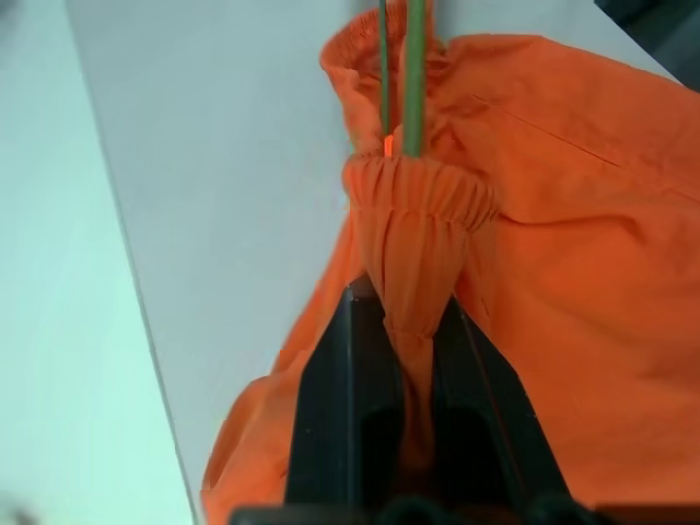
Tell me: point (323, 345) or point (105, 198), which is nearer the camera?
=> point (323, 345)
how much further back is point (154, 368) compared to point (483, 351)
Answer in m.
=> approximately 0.241 meters
Distance of point (597, 50) from the lens? Answer in m.
=> approximately 0.242 meters
Check whether the distance from the camera to point (654, 235) is below 0.1 meters. (Y/N)
=> N
At what distance from the camera does point (144, 203) appear? Answer in m.
=> approximately 0.353 meters
